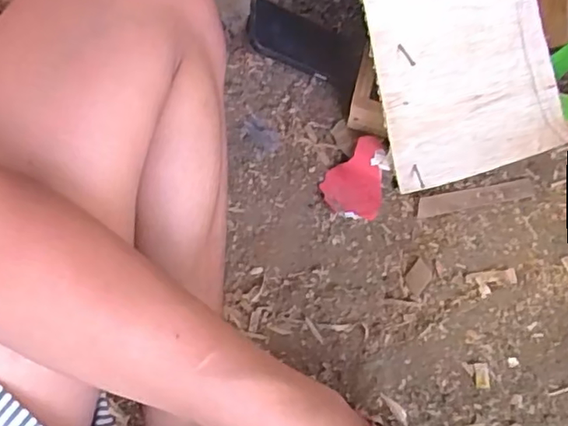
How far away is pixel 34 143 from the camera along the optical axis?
32.3 cm

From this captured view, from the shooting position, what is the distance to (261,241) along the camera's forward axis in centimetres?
62.5

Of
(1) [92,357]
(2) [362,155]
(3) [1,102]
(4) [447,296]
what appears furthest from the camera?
(2) [362,155]

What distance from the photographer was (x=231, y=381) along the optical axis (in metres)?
0.274

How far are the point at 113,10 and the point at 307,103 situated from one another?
0.389 metres

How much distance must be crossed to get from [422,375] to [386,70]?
0.291m

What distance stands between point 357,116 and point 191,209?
33.9 cm

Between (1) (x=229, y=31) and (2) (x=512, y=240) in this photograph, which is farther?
(1) (x=229, y=31)

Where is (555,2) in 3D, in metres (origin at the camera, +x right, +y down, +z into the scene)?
(0.312, -0.242, 0.656)

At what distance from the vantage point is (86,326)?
0.256 metres

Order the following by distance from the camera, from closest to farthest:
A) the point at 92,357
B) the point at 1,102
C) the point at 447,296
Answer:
the point at 92,357 → the point at 1,102 → the point at 447,296

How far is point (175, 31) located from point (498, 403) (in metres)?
0.432

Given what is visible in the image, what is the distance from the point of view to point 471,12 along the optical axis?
0.487 m

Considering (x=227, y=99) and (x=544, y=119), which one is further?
(x=227, y=99)

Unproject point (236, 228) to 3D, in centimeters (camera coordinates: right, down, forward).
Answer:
(-5.3, 1.8, 63.3)

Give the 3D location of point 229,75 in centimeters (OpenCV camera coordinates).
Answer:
(-7.0, -17.5, 72.6)

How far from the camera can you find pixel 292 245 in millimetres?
623

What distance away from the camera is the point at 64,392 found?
0.332 metres

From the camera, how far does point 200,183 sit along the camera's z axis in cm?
38.8

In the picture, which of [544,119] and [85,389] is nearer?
[85,389]

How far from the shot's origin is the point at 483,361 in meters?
0.549

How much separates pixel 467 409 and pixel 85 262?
0.409 m

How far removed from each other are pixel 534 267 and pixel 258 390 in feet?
1.383
